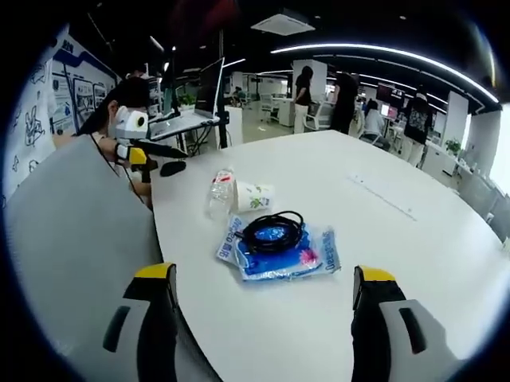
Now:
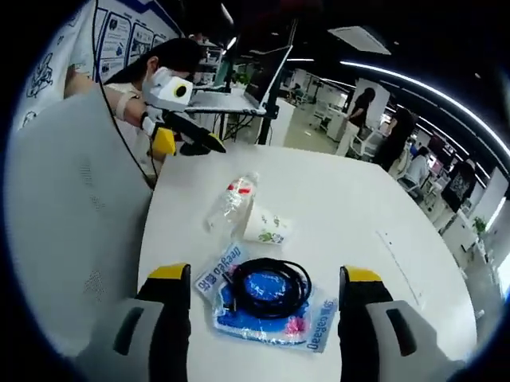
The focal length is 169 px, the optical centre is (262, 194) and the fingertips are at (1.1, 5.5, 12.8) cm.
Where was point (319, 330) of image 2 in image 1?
[328, 253]
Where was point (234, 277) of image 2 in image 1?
[245, 233]
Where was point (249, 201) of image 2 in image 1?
[232, 184]
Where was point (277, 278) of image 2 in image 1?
[278, 227]
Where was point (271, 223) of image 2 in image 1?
[255, 191]
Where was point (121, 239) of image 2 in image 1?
[142, 244]
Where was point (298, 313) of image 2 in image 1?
[305, 246]
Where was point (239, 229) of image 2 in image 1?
[233, 208]
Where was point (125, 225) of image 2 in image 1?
[141, 234]
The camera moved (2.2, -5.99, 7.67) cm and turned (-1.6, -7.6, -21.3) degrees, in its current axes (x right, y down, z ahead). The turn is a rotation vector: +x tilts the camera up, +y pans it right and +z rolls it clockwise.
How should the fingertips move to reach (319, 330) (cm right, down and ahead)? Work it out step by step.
Match in image 1: (328, 253)
Lens distortion: too large to triangulate
Depth by eye ≈ 17.4 cm
Right of the camera ≈ 8.2 cm
Down from the camera ≈ 19.7 cm
Offset = (right, down, depth) - fingertips = (8.2, 19.7, 17.4) - (1.1, 5.5, 12.8) = (7.1, 14.2, 4.6) cm
Between the fingers? no
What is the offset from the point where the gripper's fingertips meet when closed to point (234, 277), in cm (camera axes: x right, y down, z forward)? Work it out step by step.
Match in image 1: (245, 233)
Lens distortion: too large to triangulate
Depth by eye ≈ 20.4 cm
Right of the camera ≈ -3.7 cm
Down from the camera ≈ 11.1 cm
Offset = (right, down, depth) - fingertips = (-3.7, 11.1, 20.4) - (1.1, 5.5, 12.8) = (-4.8, 5.6, 7.6) cm
Between the fingers? no
